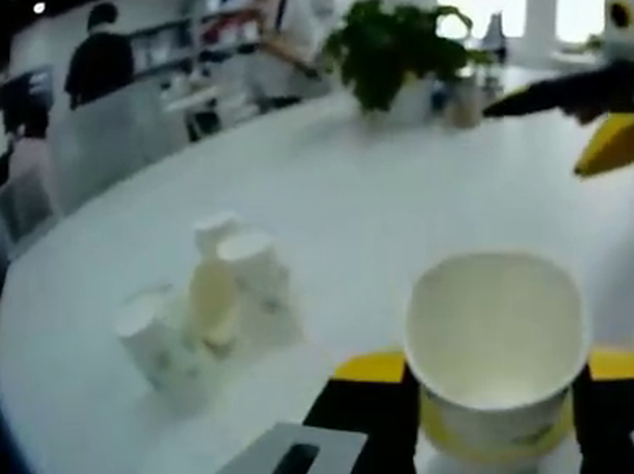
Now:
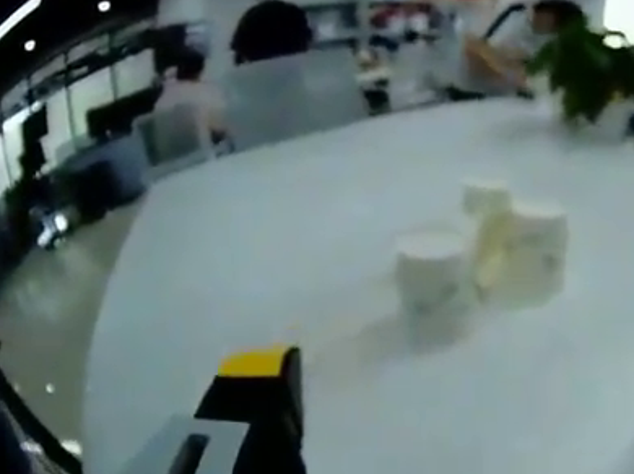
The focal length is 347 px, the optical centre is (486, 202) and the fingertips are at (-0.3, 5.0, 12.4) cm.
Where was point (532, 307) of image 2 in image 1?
[281, 349]
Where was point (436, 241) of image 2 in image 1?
[143, 309]
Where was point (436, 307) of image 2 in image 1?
[162, 378]
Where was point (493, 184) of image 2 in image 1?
[221, 219]
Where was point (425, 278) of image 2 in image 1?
[141, 351]
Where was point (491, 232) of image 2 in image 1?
[207, 283]
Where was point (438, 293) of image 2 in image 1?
[155, 364]
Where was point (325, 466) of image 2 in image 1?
out of view
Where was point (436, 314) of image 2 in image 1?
[167, 384]
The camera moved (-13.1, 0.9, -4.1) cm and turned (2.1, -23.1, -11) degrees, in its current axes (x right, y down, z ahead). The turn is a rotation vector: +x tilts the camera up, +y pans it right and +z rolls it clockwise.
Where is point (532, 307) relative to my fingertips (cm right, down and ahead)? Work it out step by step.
Same point in image 1: (281, 349)
Lens distortion: too large to triangulate
Depth by eye ≈ 30.7 cm
Right of the camera ≈ 4.3 cm
Down from the camera ≈ 9.6 cm
Offset = (right, down, depth) − fingertips = (4.3, 9.6, 30.7) − (-0.3, 5.0, 12.4) = (4.6, 4.6, 18.3) cm
Is that point where the fingertips would close? no
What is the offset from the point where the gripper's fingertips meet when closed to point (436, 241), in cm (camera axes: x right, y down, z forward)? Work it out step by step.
Same point in image 1: (143, 309)
Lens distortion: too large to triangulate
Depth by eye ≈ 25.9 cm
Right of the camera = (x − centre x) × depth / focal length = (436 − 486) × 25.9 / 347 = -3.7 cm
Down from the camera = (y − centre y) × depth / focal length = (241 − 202) × 25.9 / 347 = 2.9 cm
Offset = (right, down, depth) − fingertips = (-3.7, 2.9, 25.9) − (-0.3, 5.0, 12.4) = (-3.4, -2.1, 13.5) cm
Is that point where the fingertips would close? no
